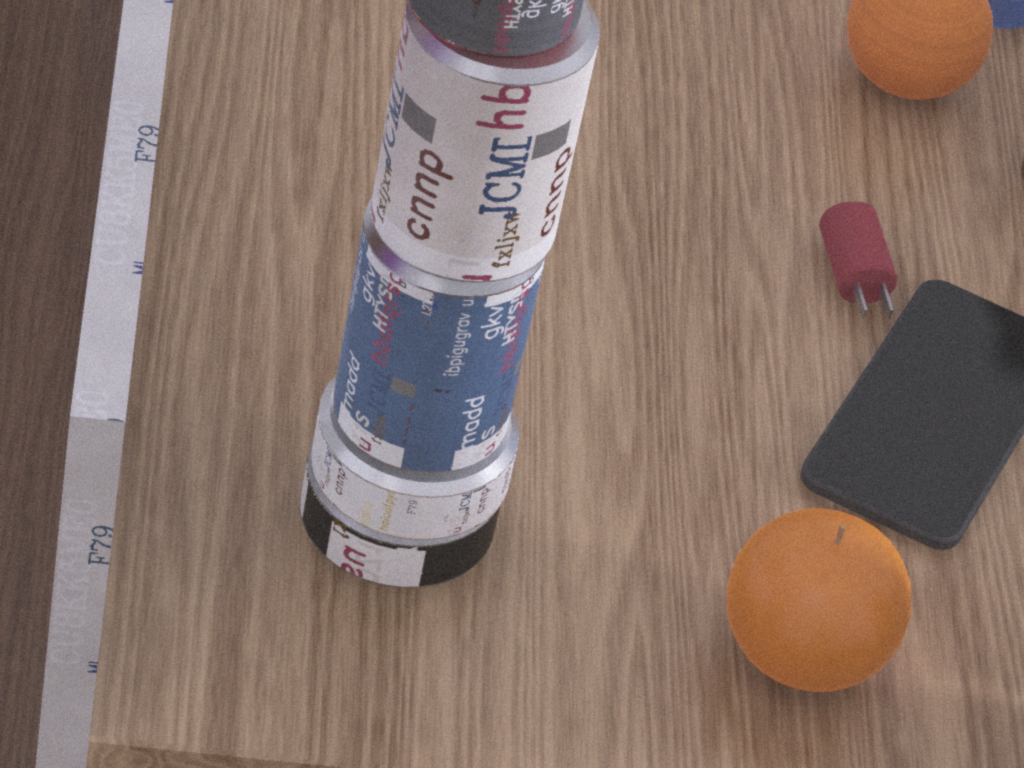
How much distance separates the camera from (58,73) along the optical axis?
112.85 inches

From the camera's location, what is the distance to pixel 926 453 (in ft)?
5.311

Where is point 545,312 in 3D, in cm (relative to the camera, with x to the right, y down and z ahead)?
(1.6, -3.3, 165.7)

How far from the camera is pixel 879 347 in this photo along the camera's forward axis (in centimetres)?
166.6

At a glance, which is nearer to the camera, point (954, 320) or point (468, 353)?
point (468, 353)

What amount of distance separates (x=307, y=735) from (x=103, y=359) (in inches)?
8.60

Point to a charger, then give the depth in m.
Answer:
(858,254), 1.682 m

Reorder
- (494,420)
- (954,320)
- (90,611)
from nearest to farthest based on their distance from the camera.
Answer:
(90,611) < (494,420) < (954,320)

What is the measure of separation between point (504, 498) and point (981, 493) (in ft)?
0.713

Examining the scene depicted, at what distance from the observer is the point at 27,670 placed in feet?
7.976

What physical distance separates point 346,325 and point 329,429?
0.052 meters

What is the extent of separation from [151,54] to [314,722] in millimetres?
280

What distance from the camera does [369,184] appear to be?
1700 mm

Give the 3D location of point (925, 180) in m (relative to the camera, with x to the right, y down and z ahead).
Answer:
(0.204, -0.100, 1.766)

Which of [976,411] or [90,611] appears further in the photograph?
[976,411]

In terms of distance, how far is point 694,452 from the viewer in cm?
160.8

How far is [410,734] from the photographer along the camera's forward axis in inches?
57.79

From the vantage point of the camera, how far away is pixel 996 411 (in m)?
1.645

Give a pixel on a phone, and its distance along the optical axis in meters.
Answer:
(928, 418), 1.635 meters
